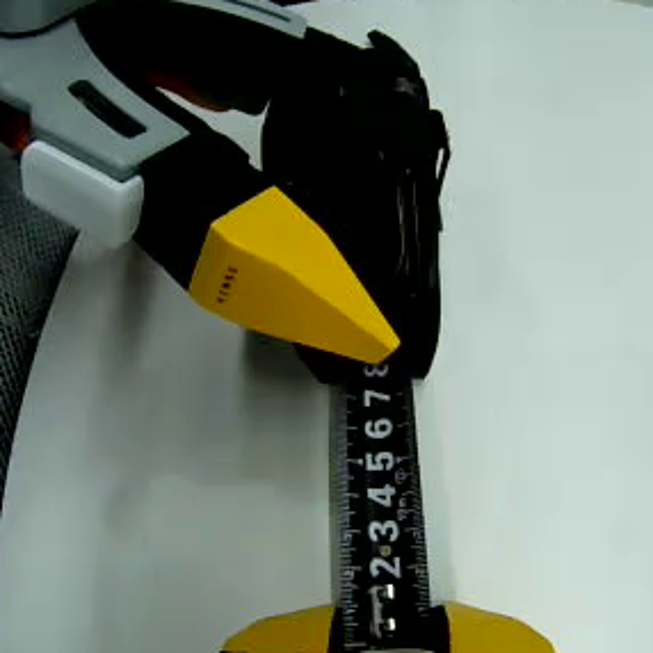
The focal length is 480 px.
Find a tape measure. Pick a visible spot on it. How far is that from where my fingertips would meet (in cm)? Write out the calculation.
Where the fingertips would meet: at (402, 587), depth ≈ 12.5 cm
Tape measure: at (380, 562), depth ≈ 11.3 cm
Forward = object depth - fingertip depth = 11.3 - 12.5 = -1.2 cm
Right of the fingertips ≈ -0.6 cm
Down from the fingertips ≈ -1.3 cm
Distance = √(forward² + right² + down²) = √((-1.2)² + (-0.6)² + (-1.3)²) = 1.9 cm
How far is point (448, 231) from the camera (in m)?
0.192
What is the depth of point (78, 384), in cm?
17.3
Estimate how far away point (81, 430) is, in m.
0.163
